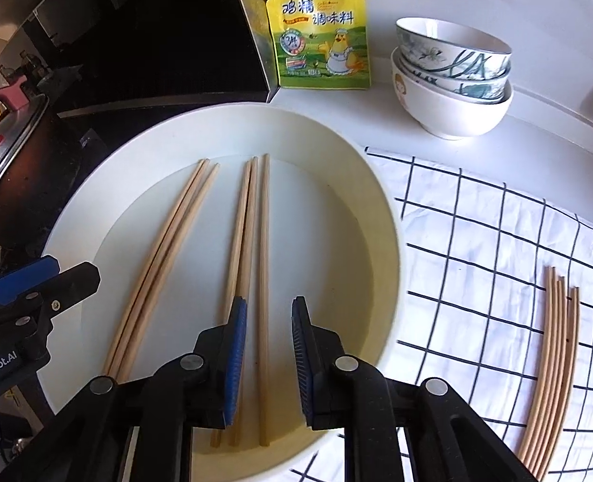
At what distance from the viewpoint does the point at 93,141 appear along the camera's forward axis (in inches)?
12.53

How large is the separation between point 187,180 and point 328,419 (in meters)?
0.261

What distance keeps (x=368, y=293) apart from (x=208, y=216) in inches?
5.81

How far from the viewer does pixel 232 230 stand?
23.6cm

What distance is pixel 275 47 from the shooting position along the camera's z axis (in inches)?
12.98

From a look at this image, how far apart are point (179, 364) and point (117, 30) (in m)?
0.475

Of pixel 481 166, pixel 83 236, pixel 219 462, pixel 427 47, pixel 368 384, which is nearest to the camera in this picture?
pixel 368 384

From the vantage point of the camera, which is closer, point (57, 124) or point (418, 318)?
point (418, 318)

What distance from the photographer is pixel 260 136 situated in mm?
249

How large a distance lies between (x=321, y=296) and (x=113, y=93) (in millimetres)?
537

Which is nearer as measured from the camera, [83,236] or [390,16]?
[83,236]

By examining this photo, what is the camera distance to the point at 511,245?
0.694 feet

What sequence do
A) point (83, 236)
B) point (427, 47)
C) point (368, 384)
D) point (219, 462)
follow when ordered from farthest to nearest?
point (83, 236), point (427, 47), point (219, 462), point (368, 384)

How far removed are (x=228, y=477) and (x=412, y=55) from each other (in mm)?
330

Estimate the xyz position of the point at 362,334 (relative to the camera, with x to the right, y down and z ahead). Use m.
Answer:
(0.044, 0.060, 0.182)

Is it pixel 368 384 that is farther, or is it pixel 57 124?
pixel 57 124

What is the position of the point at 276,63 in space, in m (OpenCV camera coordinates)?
(-0.022, -0.243, 0.349)

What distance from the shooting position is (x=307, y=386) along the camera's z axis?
0.075m

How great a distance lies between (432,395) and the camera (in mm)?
64

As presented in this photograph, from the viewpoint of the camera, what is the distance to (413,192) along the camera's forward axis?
0.808ft

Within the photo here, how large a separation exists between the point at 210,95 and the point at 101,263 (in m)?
0.285

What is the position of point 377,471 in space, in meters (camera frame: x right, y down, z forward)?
(0.017, 0.045, 0.043)

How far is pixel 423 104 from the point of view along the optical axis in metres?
0.235
